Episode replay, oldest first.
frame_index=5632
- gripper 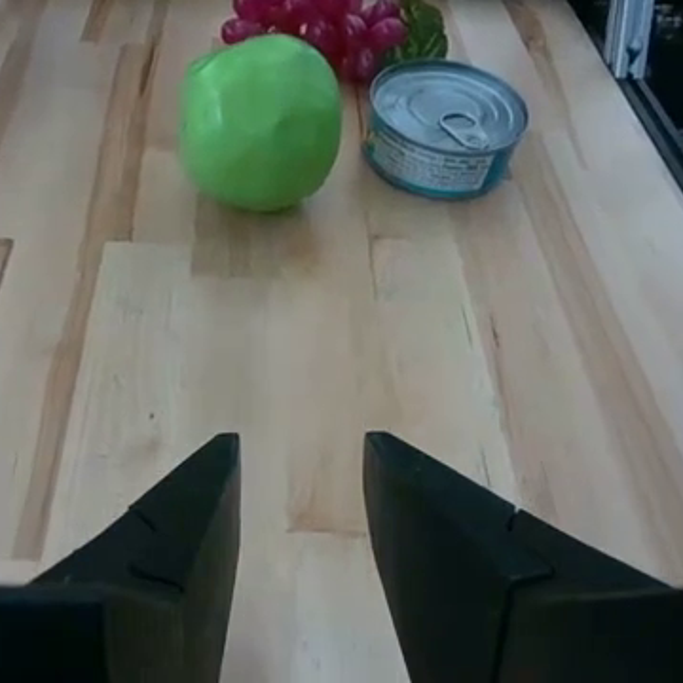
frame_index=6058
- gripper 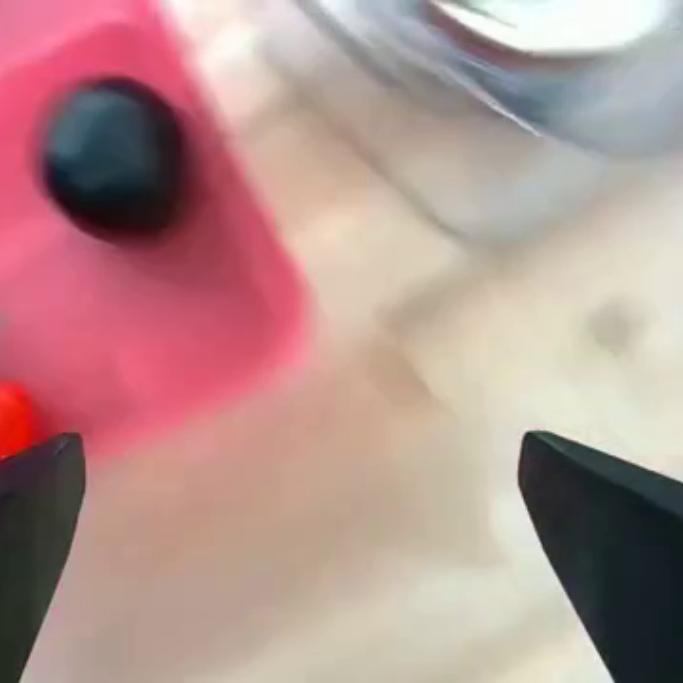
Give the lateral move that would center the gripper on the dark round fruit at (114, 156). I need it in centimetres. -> 5.4 cm to the left, approximately.
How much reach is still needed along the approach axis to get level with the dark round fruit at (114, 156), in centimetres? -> Something like 11.1 cm.
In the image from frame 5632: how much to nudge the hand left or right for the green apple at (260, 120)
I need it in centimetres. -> 0.6 cm to the left to line up with the green apple at (260, 120).
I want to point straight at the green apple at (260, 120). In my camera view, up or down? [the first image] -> Camera frame says up.
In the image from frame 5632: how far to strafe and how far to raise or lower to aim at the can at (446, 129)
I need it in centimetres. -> I'd say 9.2 cm to the right and 5.3 cm up.
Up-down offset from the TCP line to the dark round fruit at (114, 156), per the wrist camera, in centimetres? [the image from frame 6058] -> Go 4.6 cm up.
